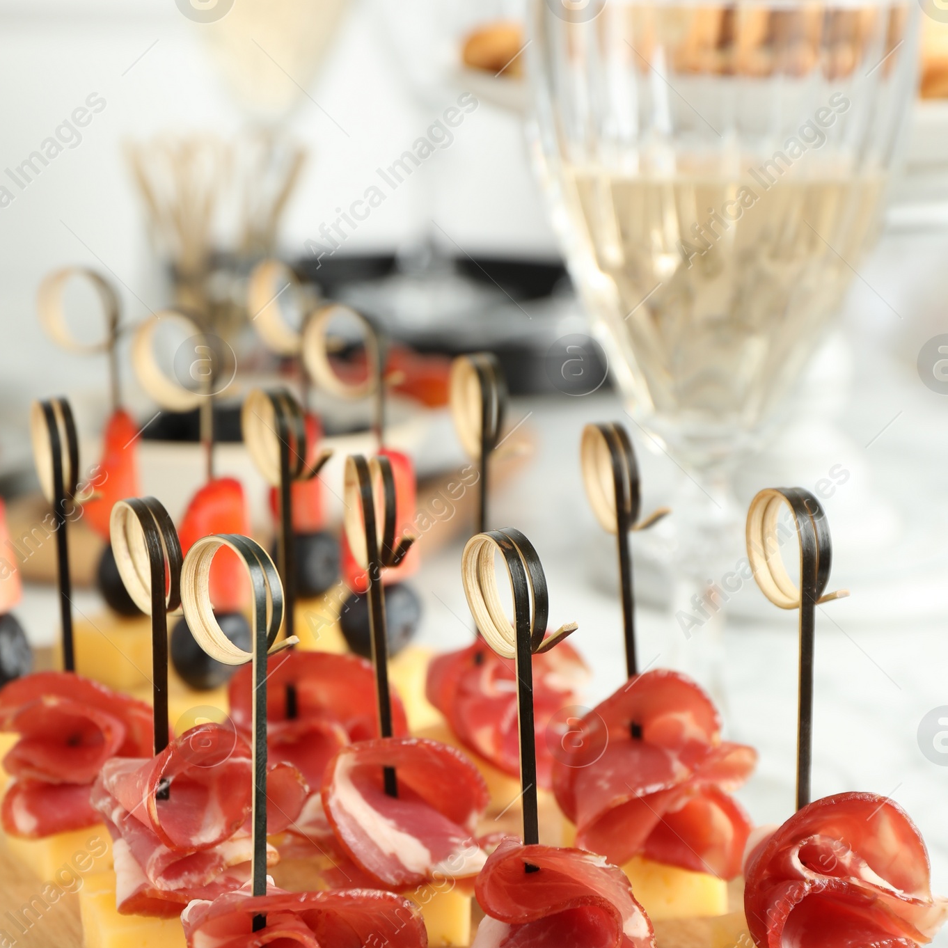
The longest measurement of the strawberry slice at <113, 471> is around 29 millimeters.
